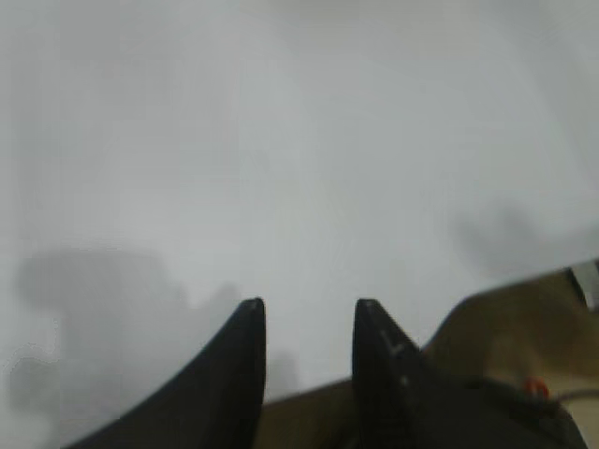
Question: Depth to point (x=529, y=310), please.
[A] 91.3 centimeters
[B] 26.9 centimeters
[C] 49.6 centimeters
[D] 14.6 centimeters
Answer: [B]

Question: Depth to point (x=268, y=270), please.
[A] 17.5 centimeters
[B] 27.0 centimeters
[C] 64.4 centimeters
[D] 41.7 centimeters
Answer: [B]

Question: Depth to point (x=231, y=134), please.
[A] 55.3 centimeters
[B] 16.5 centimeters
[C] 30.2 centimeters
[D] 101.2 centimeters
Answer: [C]

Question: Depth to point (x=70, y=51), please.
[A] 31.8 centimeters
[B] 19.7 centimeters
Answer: [A]

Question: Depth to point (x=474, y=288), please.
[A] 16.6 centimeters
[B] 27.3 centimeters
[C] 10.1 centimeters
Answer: [B]

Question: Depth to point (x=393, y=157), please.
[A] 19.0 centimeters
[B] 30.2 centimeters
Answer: [B]

